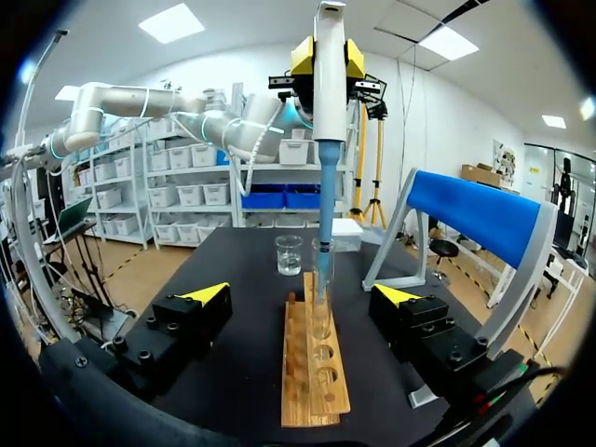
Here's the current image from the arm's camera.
Is the test tube at pixel (323, 290) at less than 0.34 meters from the camera?
(a) Yes (b) No
a
How far does the point at (195, 248) lie from the point of view of this shot?
(a) 2.12 meters (b) 3.52 meters
a
Can you tell how far the point at (452, 128) is from the camera?
(a) 4.36 meters (b) 2.19 meters (c) 1.10 meters (d) 0.55 meters
b
Give me the difference in range between the point at (286, 208) and the point at (361, 301), the first being farther.
(a) 1.51 meters (b) 0.87 meters (c) 0.50 meters
a
How far does the point at (359, 126) lie from the point of view of this shot?
(a) 2.59 meters (b) 1.68 meters
b
